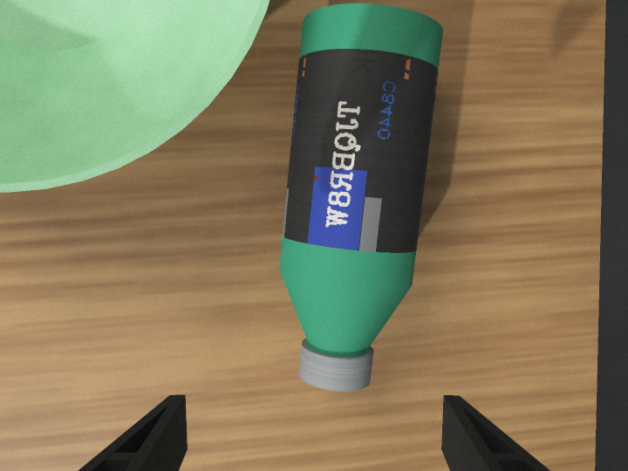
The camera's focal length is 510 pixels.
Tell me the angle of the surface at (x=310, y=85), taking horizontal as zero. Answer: 61°
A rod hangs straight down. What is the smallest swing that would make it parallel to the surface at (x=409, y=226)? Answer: 49°
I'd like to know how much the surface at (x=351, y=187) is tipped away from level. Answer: 14°
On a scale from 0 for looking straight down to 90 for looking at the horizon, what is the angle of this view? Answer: 10°
